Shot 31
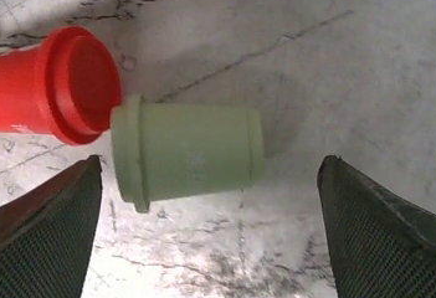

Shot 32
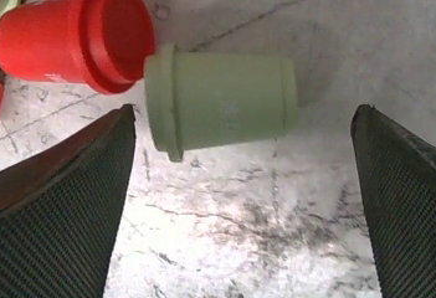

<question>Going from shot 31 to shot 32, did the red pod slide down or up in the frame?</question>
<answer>up</answer>
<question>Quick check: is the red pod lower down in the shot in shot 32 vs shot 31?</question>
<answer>no</answer>
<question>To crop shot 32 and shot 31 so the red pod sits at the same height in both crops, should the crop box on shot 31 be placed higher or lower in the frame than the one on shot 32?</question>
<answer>lower</answer>
